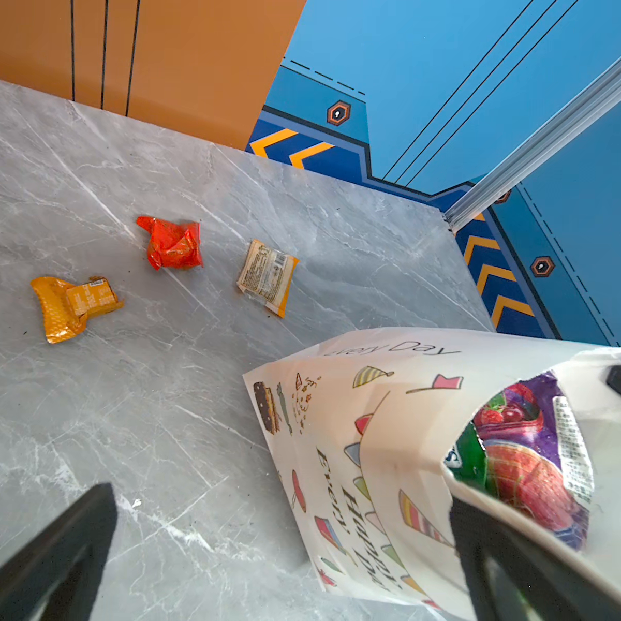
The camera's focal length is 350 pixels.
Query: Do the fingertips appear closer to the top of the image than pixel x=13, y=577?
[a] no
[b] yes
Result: [b] yes
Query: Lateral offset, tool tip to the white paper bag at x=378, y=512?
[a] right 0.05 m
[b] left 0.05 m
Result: [a] right 0.05 m
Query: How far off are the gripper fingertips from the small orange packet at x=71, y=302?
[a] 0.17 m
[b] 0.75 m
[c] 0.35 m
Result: [c] 0.35 m
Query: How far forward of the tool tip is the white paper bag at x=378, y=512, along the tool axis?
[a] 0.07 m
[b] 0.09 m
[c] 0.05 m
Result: [a] 0.07 m
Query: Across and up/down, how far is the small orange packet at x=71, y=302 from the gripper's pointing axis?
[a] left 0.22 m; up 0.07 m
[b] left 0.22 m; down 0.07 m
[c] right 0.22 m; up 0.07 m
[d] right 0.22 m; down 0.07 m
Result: [b] left 0.22 m; down 0.07 m
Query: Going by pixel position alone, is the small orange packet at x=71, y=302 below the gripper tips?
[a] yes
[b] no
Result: [b] no
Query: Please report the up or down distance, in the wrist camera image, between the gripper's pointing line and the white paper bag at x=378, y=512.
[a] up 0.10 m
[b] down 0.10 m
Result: [b] down 0.10 m
